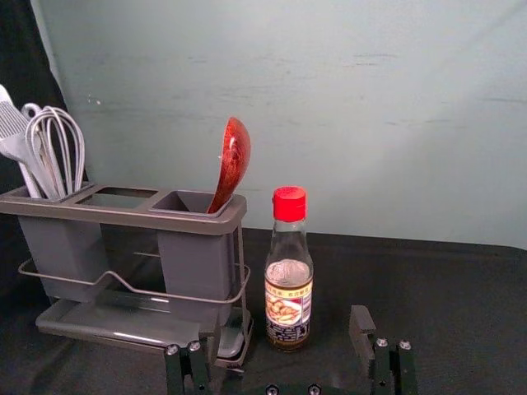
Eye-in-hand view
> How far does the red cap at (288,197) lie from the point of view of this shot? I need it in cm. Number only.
26.8
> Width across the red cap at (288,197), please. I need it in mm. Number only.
27
